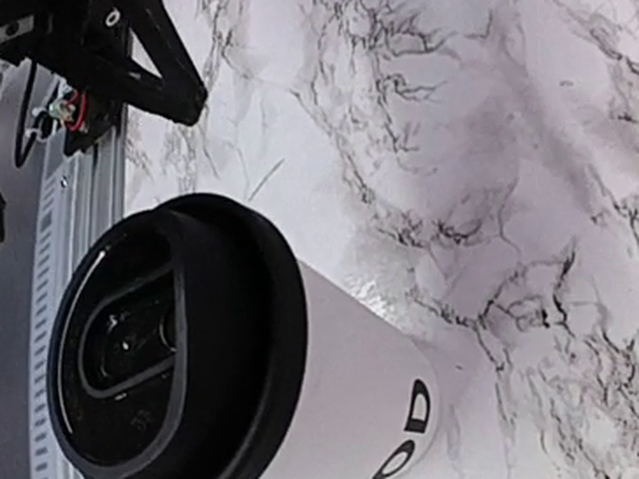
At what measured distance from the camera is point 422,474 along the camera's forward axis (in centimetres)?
21.1

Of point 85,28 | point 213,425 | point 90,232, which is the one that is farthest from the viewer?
point 90,232

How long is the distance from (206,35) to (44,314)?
0.778 feet

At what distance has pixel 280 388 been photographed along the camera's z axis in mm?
128

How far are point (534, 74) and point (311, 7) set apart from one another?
162 mm

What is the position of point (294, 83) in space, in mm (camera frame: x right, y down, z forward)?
(-15, -88, 335)

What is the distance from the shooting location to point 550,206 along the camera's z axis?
0.719 feet

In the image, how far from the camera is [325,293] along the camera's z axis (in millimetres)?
159

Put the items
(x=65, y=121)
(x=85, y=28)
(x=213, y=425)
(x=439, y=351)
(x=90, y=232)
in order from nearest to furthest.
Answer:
(x=213, y=425), (x=85, y=28), (x=439, y=351), (x=90, y=232), (x=65, y=121)

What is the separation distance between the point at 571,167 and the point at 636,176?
26 mm

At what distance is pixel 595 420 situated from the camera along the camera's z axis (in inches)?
7.13

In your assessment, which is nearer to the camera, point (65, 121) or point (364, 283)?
point (364, 283)

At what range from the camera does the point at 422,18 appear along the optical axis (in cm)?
29.5

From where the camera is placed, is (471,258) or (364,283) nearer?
(471,258)

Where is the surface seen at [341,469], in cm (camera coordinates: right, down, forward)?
(0.6, 6.5, 16.2)

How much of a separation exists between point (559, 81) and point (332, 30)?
0.144 meters

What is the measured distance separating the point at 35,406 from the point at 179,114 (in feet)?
1.023

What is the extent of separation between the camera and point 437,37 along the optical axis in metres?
0.283

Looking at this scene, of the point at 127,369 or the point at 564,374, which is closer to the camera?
the point at 127,369

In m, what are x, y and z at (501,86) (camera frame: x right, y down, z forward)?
(0.078, -0.068, 0.251)

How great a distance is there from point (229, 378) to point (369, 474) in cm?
7.9

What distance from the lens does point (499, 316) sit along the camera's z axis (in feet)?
0.707

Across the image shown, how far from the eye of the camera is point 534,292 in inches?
8.31
